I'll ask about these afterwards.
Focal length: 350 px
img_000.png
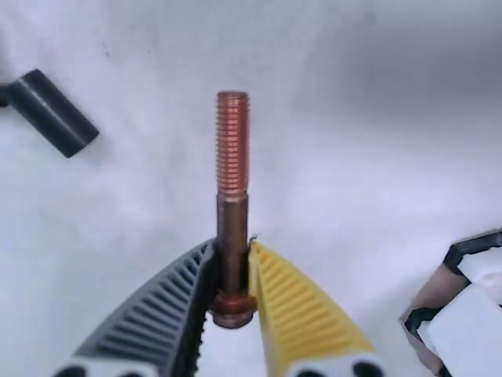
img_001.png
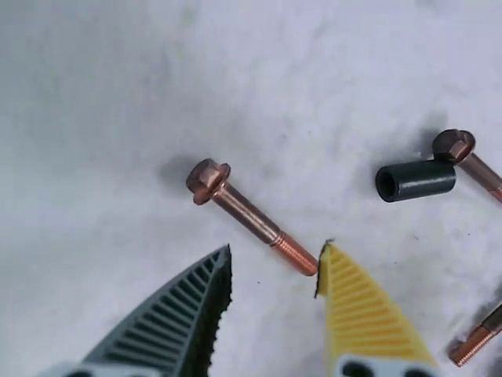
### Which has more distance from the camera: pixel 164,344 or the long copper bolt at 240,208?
The long copper bolt at 240,208

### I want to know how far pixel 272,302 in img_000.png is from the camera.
About 9.9 centimetres

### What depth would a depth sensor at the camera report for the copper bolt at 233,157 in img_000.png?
About 10.8 centimetres

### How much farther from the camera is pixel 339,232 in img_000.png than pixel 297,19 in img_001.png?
4.2 centimetres

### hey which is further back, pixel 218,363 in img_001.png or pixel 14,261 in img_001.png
Pixel 218,363 in img_001.png

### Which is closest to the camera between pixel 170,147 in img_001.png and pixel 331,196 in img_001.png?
Pixel 170,147 in img_001.png

